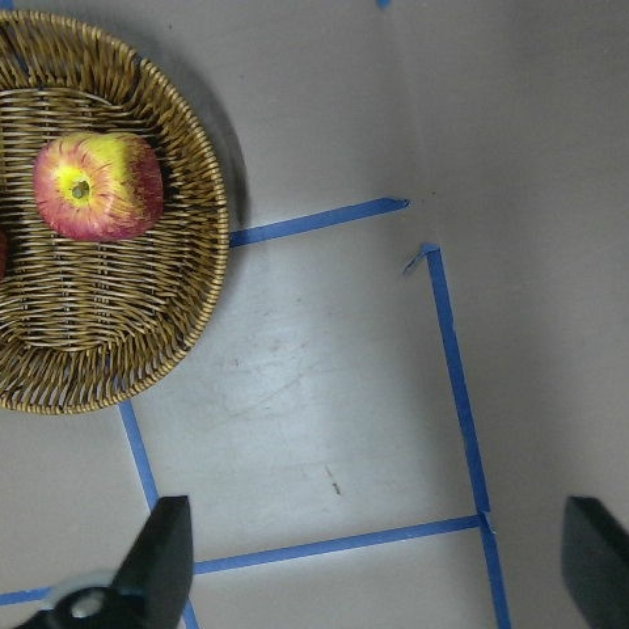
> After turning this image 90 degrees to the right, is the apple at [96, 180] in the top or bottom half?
top
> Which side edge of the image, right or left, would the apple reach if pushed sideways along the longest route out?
right
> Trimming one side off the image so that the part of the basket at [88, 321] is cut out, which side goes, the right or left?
left
